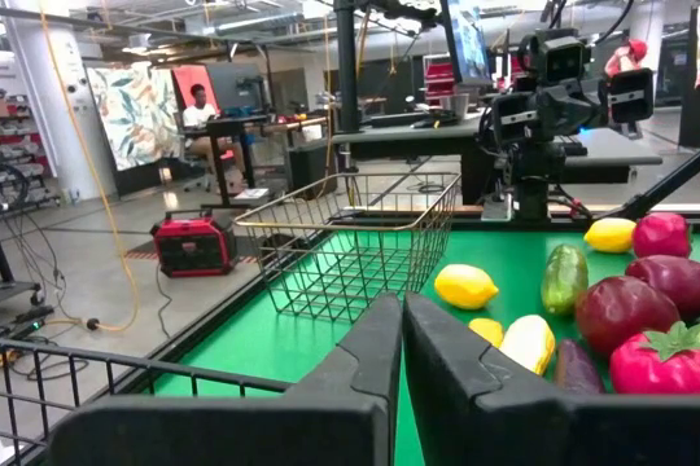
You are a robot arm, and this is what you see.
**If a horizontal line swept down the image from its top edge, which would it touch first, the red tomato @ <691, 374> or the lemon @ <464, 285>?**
the lemon

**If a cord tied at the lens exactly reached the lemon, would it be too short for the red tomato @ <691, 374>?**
no

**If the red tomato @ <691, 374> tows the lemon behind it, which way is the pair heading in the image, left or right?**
right

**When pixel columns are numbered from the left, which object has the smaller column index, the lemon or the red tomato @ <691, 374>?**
the lemon

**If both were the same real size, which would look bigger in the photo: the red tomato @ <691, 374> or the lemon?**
the red tomato

